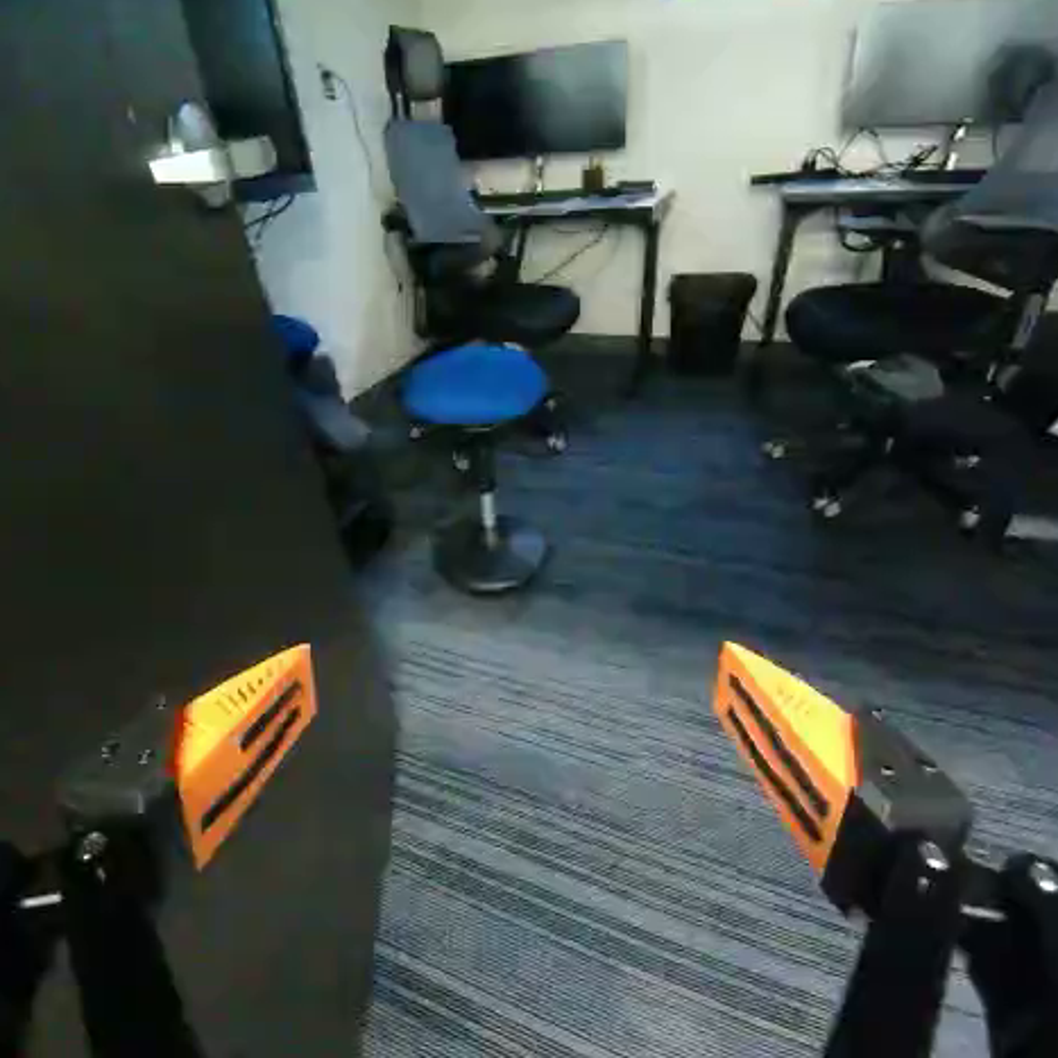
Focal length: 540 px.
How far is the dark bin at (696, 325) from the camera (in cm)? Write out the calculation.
Physical size ~ 31.6 cm
Opposite edges: (671, 325), (741, 325)
Size in pixels = 741 - 671 = 70 px
Depth = focal length * physical size / size in pixels = 540 * 31.6 / 70 = 243.8 cm
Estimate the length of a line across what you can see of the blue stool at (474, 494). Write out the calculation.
Physical size ~ 61.2 cm
Opposite edges: (474, 345), (474, 592)
Size in pixels = 592 - 345 = 247 px
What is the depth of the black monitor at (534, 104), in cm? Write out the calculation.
Physical size ~ 81.5 cm
Opposite edges: (444, 116), (626, 93)
Size in pixels = sqrt((626 - 444)**2 + (116 - 93)**2) = 183 px
Depth = focal length * physical size / size in pixels = 540 * 81.5 / 183 = 240.5 cm
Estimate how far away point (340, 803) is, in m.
0.773
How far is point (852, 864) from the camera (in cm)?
11.4
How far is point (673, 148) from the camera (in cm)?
236.4
